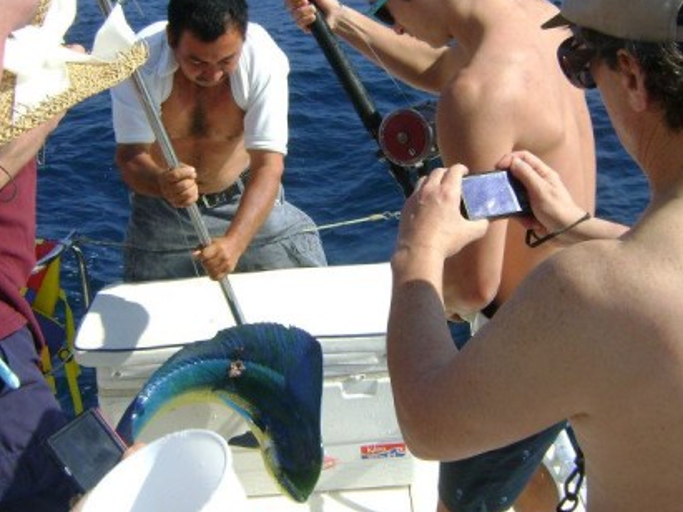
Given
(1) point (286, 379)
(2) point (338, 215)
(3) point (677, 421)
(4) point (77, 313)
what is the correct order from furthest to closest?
(2) point (338, 215)
(4) point (77, 313)
(1) point (286, 379)
(3) point (677, 421)

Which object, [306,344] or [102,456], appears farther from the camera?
[306,344]

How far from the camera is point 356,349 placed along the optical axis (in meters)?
2.72

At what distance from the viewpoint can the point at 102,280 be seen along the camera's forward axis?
6142 millimetres

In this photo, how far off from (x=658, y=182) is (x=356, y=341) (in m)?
1.20

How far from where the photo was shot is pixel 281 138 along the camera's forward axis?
3778 mm

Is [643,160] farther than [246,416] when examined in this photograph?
No

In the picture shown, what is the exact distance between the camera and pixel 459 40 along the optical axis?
285cm

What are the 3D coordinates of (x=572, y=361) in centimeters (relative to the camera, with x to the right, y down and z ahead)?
(35, 16, 156)

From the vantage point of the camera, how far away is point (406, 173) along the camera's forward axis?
318cm

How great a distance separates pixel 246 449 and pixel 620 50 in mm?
1645

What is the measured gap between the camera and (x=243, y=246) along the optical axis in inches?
138

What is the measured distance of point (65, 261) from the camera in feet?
20.4

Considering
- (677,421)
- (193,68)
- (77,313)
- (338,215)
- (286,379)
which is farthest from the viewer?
(338,215)

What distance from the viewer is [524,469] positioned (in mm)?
2471

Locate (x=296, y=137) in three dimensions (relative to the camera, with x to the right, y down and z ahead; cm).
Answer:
(-36, -95, 811)

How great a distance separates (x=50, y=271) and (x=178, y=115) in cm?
76

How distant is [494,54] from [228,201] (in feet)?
5.48

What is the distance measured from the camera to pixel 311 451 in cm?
245

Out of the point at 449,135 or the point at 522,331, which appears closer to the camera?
the point at 522,331

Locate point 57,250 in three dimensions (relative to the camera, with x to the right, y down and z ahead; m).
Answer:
(-1.05, -0.02, 3.72)

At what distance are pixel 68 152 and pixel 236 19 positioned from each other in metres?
4.71

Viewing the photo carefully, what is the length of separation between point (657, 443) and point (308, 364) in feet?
3.21
